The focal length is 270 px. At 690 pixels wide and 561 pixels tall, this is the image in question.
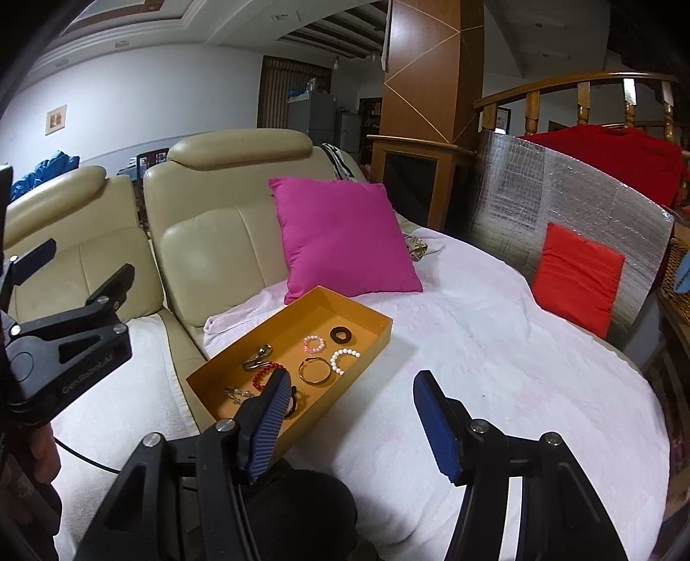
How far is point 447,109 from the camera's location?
0.811m

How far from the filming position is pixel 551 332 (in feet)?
2.024

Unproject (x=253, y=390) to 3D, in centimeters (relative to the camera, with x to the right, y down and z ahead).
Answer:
(-17.2, 15.6, 43.5)

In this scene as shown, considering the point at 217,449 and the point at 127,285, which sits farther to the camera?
the point at 127,285

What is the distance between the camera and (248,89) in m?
2.934

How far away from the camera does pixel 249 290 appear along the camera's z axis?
2.150ft

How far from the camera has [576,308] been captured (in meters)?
0.723

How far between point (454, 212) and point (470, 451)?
1.240 meters

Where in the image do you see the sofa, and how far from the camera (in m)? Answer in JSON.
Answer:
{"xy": [203, 233], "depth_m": 0.603}

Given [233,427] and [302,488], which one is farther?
[302,488]

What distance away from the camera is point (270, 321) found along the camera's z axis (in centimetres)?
51.5

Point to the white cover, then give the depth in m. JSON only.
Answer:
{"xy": [496, 367], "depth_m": 0.499}

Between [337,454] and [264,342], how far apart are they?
0.885 ft

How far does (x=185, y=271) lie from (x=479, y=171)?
1.228 m

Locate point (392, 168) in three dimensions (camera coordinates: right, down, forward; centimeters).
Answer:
(19.9, -62.9, 110.9)

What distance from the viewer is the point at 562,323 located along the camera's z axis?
66.4 cm

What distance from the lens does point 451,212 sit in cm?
110.7

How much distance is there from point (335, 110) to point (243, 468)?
5010 millimetres

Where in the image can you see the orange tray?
(380, 330)

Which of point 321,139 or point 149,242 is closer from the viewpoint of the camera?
point 149,242
